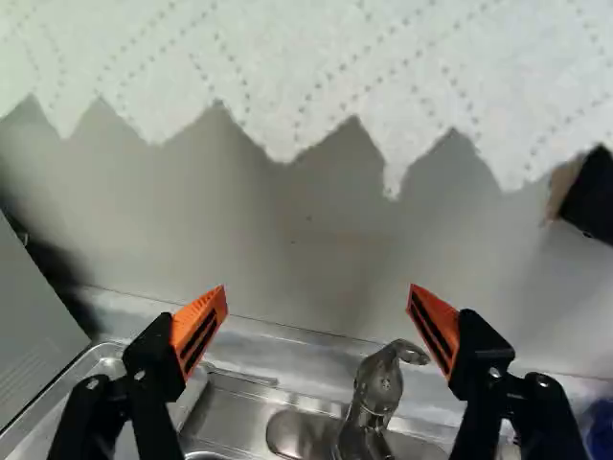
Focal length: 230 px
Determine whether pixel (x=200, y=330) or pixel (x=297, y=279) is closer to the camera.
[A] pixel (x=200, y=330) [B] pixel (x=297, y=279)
[A] pixel (x=200, y=330)
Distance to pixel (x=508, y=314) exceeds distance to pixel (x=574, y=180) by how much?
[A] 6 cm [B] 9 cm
[B] 9 cm
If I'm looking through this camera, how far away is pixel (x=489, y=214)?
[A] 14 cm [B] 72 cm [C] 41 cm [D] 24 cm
[D] 24 cm
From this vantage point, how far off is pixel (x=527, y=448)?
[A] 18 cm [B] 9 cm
[B] 9 cm
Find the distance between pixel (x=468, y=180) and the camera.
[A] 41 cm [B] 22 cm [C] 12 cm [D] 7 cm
[B] 22 cm
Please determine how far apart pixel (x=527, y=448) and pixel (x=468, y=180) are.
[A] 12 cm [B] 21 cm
[B] 21 cm
